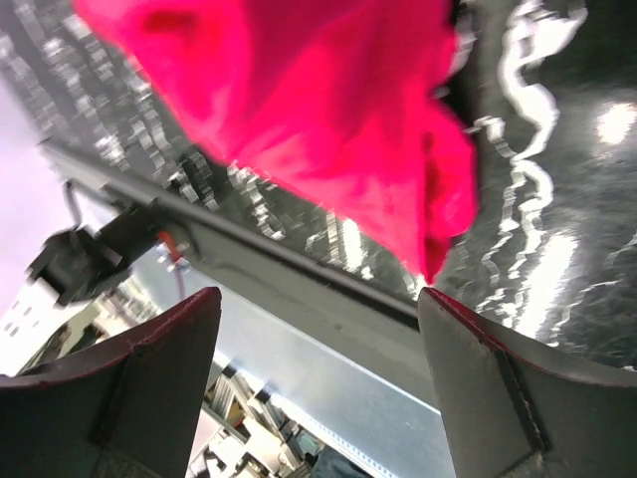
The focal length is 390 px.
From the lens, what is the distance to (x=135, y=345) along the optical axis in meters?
0.088

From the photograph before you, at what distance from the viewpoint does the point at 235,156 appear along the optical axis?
0.170 metres

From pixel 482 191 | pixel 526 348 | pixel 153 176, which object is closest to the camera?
pixel 526 348

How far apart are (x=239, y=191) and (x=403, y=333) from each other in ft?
0.660

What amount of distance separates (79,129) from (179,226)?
0.192 metres

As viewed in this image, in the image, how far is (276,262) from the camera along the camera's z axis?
1.370ft

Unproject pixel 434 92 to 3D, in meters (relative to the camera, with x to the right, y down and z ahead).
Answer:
(0.049, -0.066, 0.168)

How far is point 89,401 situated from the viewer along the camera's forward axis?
64mm

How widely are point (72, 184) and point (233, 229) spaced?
0.464 metres

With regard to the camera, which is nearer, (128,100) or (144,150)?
(128,100)

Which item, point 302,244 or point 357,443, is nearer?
point 302,244

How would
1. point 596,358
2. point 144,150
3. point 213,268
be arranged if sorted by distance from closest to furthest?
point 596,358, point 144,150, point 213,268

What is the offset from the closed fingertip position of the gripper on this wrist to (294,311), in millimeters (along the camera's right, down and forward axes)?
(-32, 62, 317)

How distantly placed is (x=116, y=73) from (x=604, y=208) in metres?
0.402

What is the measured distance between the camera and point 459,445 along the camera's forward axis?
10.4 centimetres

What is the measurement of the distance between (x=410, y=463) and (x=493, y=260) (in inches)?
18.02

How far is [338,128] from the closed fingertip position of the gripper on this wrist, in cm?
6.7

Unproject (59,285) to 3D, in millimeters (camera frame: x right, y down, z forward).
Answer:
(-315, 50, 461)

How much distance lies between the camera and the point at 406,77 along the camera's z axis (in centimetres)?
15.7

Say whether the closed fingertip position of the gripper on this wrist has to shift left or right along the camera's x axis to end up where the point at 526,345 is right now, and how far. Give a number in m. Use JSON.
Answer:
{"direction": "right", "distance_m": 0.048}

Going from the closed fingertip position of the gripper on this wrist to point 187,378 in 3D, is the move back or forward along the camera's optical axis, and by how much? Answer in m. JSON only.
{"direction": "back", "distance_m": 0.040}

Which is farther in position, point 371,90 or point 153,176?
point 153,176

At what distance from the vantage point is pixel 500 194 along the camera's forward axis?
0.681 ft

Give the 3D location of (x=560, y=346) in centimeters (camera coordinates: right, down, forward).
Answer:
(15.5, 6.7, 25.1)

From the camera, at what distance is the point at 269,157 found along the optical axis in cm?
18.1

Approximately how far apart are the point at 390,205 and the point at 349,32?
10.0 centimetres

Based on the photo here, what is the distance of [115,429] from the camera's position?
0.238 ft
